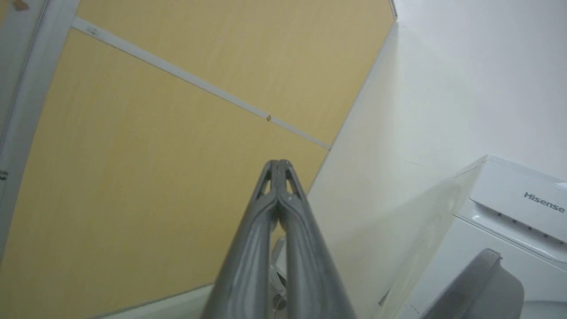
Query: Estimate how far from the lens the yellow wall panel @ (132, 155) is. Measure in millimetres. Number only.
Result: 477
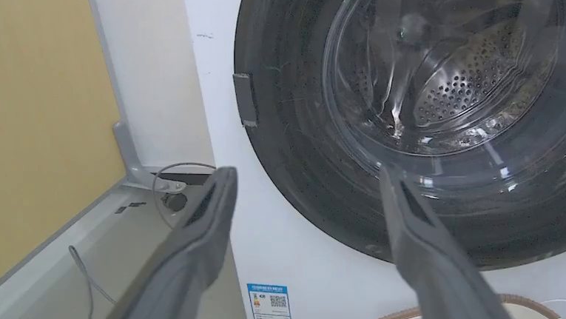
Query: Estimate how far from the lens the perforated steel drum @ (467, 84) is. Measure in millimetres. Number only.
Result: 437
